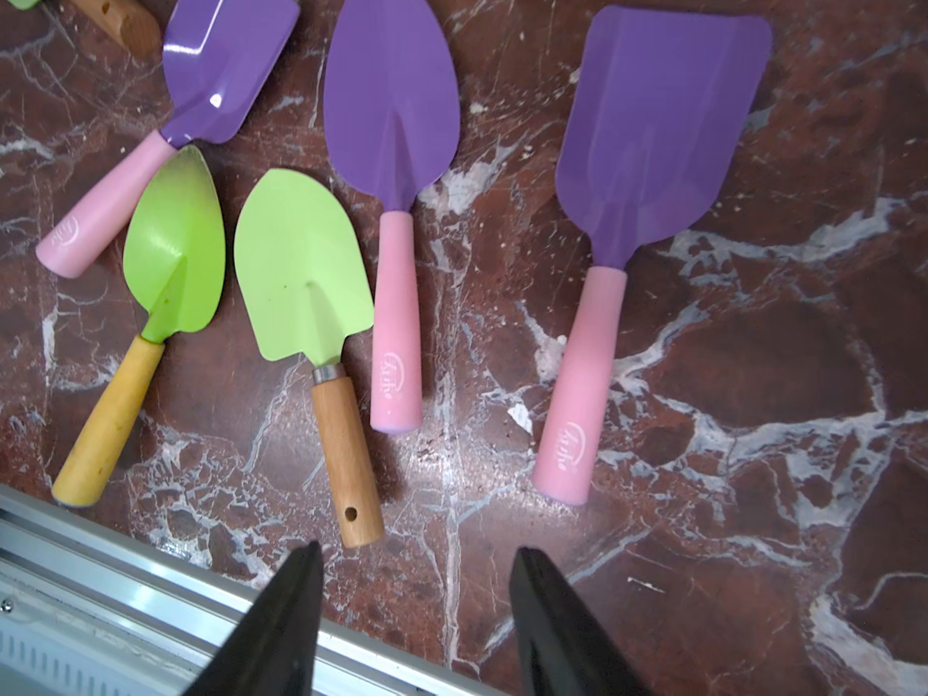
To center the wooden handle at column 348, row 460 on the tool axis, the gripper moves 0.036 m left and 0.066 m down.
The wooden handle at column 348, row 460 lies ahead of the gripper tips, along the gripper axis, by 0.101 m.
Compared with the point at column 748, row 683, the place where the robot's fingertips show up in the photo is higher.
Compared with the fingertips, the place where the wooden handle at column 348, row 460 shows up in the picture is higher.
